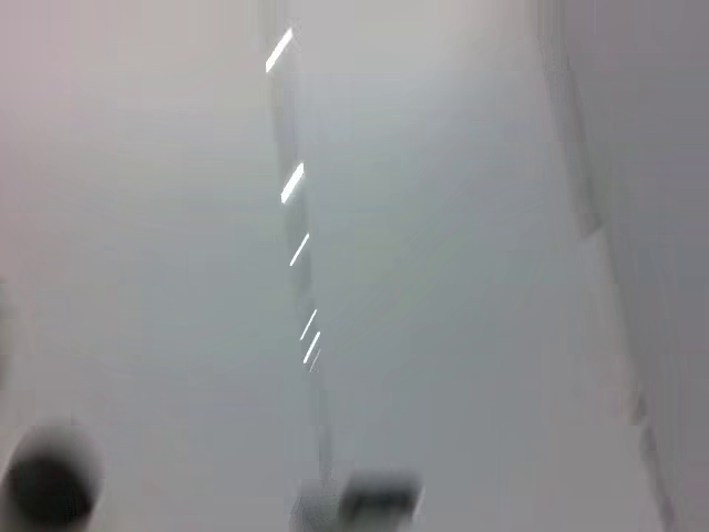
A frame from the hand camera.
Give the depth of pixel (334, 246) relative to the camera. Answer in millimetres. ~891 millimetres.
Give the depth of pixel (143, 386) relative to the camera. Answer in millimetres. ~802 millimetres.
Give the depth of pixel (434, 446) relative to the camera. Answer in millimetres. ~840 millimetres.
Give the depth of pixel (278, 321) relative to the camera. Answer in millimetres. ~853 millimetres.
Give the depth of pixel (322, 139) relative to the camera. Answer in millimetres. ~926 millimetres.
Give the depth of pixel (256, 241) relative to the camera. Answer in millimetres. ~877 millimetres.
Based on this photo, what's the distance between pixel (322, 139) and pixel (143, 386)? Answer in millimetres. ~399 millimetres.
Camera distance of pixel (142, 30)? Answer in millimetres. ~914 millimetres.
